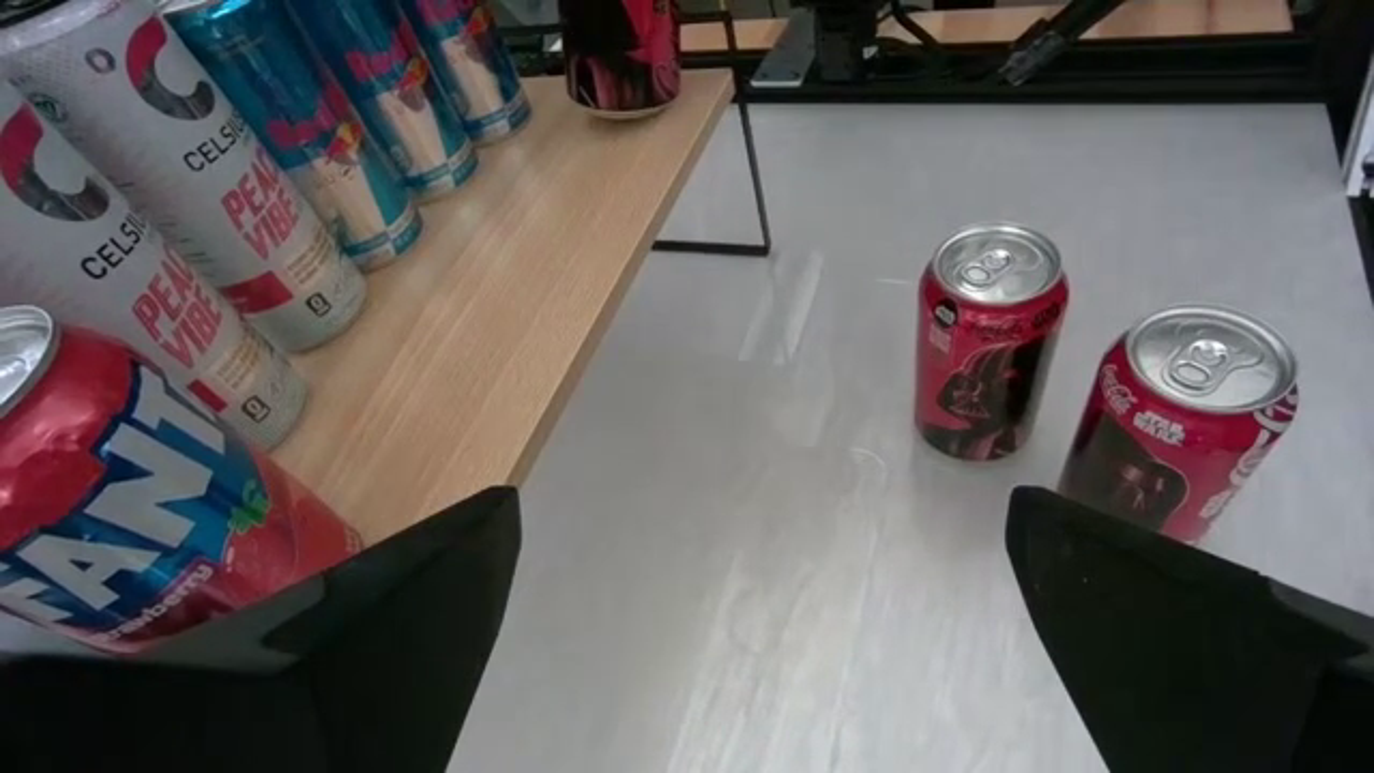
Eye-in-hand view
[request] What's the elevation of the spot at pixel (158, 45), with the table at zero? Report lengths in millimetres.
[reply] About 282 mm
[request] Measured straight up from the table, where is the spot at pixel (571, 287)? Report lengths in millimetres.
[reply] About 148 mm
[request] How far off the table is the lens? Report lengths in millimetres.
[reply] About 351 mm
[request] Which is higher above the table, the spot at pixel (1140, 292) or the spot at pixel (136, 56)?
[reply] The spot at pixel (136, 56)
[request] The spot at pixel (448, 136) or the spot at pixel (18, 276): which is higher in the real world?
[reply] The spot at pixel (18, 276)
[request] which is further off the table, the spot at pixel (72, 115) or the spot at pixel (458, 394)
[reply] The spot at pixel (72, 115)
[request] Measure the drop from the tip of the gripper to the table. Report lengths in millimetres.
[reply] About 254 mm
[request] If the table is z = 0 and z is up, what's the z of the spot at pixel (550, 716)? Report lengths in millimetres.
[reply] About 0 mm
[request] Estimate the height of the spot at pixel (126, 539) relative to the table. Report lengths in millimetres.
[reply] About 241 mm
